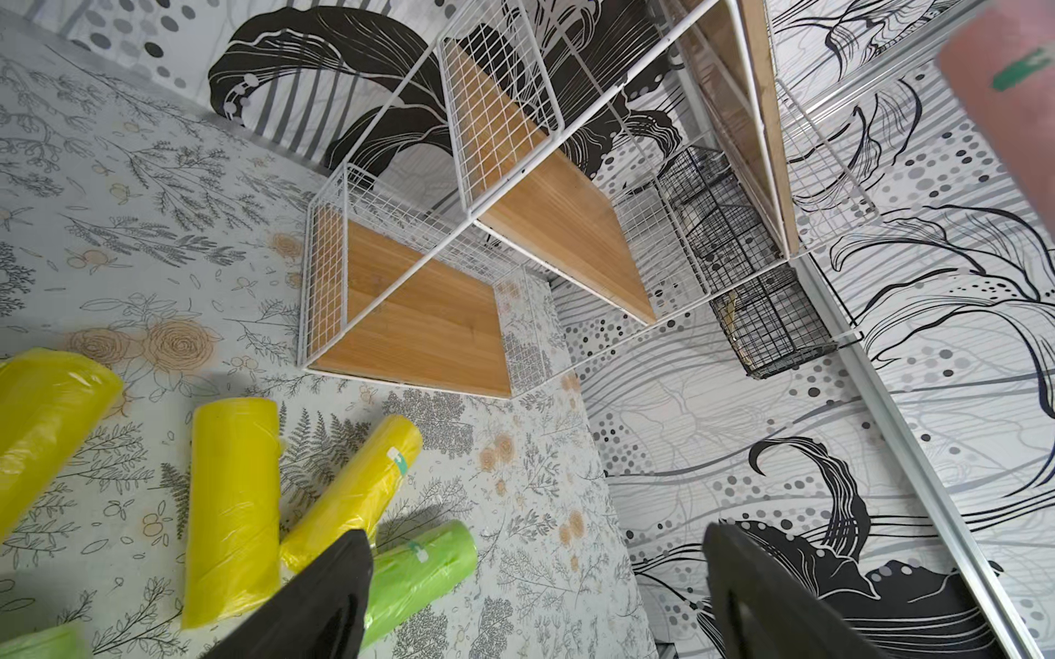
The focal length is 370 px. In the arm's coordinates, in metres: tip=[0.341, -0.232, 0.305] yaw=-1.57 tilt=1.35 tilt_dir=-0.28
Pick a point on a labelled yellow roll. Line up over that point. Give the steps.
Labelled yellow roll: at (353, 502)
Going straight down, the gripper lands at: (184, 630)
Gap right in the picture ≈ 0.065 m
Gap up in the picture ≈ 0.081 m
Picture right, in the arm's axes = (cos(yaw), sin(yaw)) = (cos(-1.57), sin(-1.57)) = (0.001, -1.000)
Picture up, in the arm's axes = (-sin(yaw), cos(yaw)) = (1.000, 0.001)
Move = gap right × picture right + gap up × picture up = 0.065 × (0.001, -1.000) + 0.081 × (1.000, 0.001) = (0.081, -0.065) m
Goal = tip + move = (0.341, -0.232) + (0.081, -0.065) = (0.422, -0.297) m
Length of the move = √(0.081² + (-0.065)²) = 0.104 m
Lined up before the move (within 0.02 m)? 0.104 ≥ 0.02, so no
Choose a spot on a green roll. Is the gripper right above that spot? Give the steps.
Green roll: at (419, 570)
Going straight down, the gripper lands at: (184, 630)
Gap right in the picture ≈ 0.141 m
Gap up in the picture ≈ 0.048 m
Picture right, in the arm's axes = (cos(yaw), sin(yaw)) = (cos(-1.57), sin(-1.57)) = (0.001, -1.000)
Picture up, in the arm's axes = (-sin(yaw), cos(yaw)) = (1.000, 0.001)
Move = gap right × picture right + gap up × picture up = 0.141 × (0.001, -1.000) + 0.048 × (1.000, 0.001) = (0.048, -0.141) m
Goal = tip + move = (0.341, -0.232) + (0.048, -0.141) = (0.389, -0.373) m
Length of the move = √(0.048² + (-0.141)²) = 0.149 m
Lined up (within 0.02 m)? 0.149 ≥ 0.02, so no
